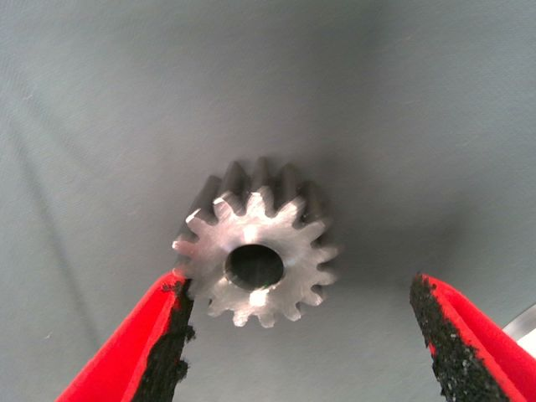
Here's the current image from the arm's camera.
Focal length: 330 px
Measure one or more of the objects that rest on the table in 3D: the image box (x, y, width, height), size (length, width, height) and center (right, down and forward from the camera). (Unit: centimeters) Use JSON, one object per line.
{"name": "silver metal gear", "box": [173, 158, 165, 169], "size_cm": [4.2, 4.0, 2.7], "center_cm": [-0.3, 1.2, 9.9]}

